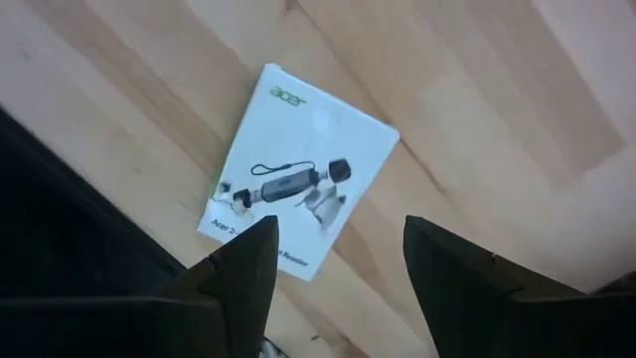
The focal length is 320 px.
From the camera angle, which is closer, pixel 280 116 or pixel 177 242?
pixel 280 116

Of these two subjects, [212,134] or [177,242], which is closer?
[212,134]

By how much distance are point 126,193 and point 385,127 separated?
0.599ft

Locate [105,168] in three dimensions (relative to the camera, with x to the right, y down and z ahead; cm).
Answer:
(-14.7, -0.7, 22.3)

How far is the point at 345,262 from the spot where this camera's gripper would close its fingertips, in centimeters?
12.5

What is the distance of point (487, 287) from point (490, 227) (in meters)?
0.162

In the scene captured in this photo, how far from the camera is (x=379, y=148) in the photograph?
0.188 m

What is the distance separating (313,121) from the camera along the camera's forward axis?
0.185m

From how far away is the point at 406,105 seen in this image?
18.9 cm

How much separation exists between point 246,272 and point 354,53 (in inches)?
5.84

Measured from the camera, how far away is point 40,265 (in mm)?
248

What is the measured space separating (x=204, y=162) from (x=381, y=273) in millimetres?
143

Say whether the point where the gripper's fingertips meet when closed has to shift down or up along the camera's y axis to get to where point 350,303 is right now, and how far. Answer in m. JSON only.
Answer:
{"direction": "down", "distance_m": 0.073}

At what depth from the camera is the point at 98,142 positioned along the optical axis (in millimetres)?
217

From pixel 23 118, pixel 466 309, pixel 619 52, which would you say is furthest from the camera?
pixel 23 118

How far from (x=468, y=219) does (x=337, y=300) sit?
0.108 metres

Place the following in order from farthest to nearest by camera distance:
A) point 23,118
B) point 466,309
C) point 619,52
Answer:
point 23,118
point 619,52
point 466,309

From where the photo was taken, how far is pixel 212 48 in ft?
0.622

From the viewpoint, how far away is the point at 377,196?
209 mm

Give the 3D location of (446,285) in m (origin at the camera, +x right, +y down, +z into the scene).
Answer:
(0.032, 0.026, 0.080)

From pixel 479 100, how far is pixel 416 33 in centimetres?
5.2

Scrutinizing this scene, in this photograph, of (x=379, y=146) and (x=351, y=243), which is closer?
(x=379, y=146)

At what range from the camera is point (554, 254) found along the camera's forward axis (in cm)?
20.8

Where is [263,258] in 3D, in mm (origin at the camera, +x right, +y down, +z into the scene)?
(-14, 20, 82)

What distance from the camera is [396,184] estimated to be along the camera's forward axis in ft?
0.672

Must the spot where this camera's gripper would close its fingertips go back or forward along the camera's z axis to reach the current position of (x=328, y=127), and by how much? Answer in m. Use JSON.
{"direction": "forward", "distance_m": 0.076}

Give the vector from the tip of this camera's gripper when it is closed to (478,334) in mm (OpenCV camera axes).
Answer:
(23, 14, -41)
